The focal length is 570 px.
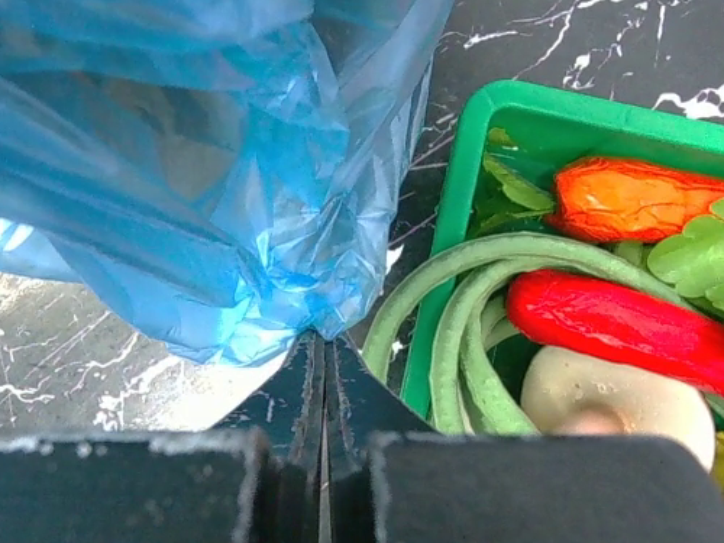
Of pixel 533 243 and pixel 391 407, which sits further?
pixel 533 243

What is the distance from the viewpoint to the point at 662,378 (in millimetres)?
234

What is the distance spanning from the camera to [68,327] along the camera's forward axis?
0.286 metres

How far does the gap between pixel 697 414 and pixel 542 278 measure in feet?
0.266

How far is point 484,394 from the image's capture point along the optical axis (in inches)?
8.08

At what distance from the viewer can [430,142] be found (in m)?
0.290

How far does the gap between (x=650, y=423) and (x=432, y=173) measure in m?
0.149

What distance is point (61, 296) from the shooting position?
0.936 ft

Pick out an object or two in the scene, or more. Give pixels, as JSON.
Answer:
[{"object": "bunched trash bag", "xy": [154, 131]}]

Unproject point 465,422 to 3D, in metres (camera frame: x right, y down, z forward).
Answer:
(0.037, 0.054, 0.208)

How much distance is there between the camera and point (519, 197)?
24.9cm

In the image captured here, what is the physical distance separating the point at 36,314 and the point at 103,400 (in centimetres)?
5.7

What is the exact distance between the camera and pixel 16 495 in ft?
0.103

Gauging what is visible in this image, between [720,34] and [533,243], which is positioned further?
[720,34]

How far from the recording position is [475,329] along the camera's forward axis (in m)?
0.221

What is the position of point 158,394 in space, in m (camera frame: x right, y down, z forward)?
(-0.105, 0.063, 0.286)

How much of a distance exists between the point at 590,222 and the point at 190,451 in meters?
0.235

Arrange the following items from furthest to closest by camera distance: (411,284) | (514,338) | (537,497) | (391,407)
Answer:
(514,338) → (411,284) → (391,407) → (537,497)
